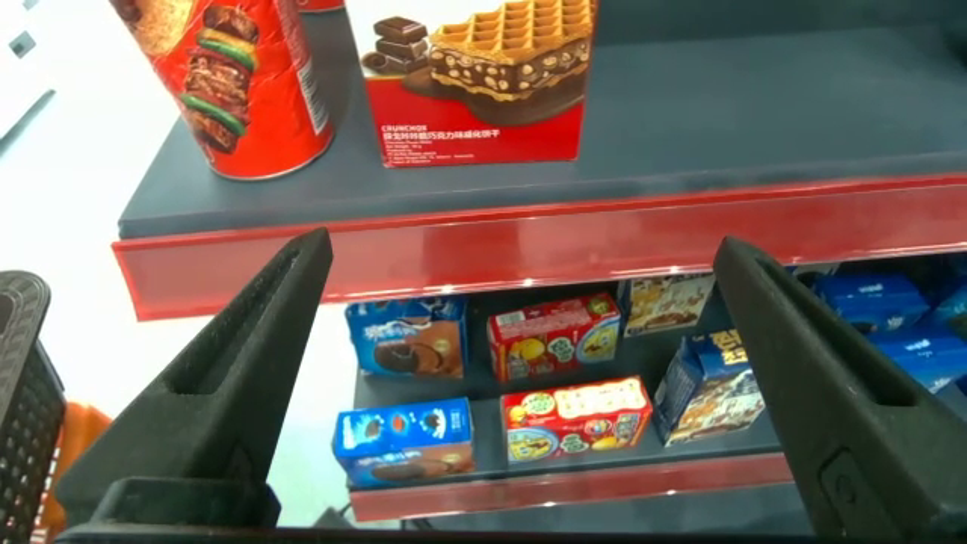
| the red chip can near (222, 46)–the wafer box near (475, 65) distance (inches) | 4.0 |
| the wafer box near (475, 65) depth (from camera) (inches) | 7.9 |
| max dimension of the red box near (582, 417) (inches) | 5.7 |
